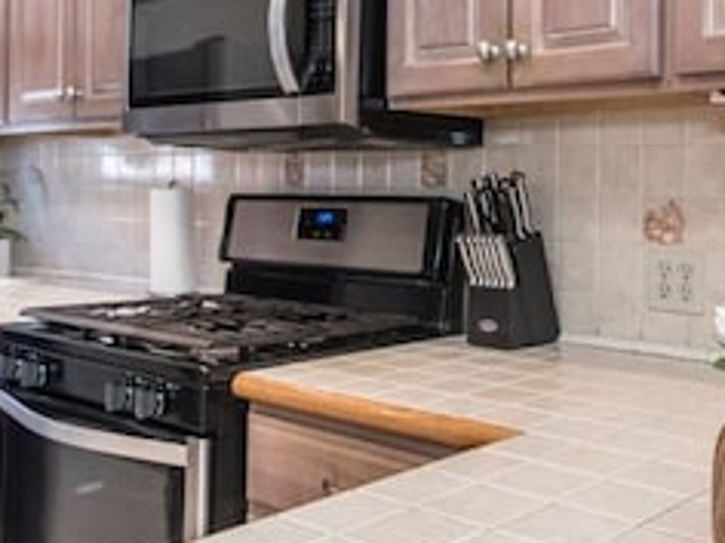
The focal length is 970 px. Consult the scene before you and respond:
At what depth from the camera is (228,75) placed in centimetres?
223

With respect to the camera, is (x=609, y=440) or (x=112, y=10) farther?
(x=112, y=10)

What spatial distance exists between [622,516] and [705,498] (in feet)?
0.36

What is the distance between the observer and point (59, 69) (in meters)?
2.85

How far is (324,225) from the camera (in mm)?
2483

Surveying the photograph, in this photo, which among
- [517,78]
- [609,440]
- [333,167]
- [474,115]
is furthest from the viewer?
[333,167]

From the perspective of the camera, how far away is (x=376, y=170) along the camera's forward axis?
248 cm

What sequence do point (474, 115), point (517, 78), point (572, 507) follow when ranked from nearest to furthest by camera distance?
point (572, 507), point (517, 78), point (474, 115)

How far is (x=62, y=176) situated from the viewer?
3.50 metres

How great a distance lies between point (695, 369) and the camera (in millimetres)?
1766

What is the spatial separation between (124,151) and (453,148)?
138 cm

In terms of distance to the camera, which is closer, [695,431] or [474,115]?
[695,431]

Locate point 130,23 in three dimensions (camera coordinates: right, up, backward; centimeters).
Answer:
(-57, 64, -252)

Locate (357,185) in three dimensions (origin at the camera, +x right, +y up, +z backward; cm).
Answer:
(0, 23, -252)

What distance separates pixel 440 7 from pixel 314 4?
29cm

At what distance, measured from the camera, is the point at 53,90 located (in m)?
2.87

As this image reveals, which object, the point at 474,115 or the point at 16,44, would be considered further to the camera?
the point at 16,44

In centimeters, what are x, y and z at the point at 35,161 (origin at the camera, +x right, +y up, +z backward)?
(-112, 41, -363)

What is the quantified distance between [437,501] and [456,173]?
50.4 inches

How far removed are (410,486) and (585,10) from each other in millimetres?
884

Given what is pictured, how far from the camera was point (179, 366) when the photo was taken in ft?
6.08

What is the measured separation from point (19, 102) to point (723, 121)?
6.88 ft

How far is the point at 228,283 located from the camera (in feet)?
9.08
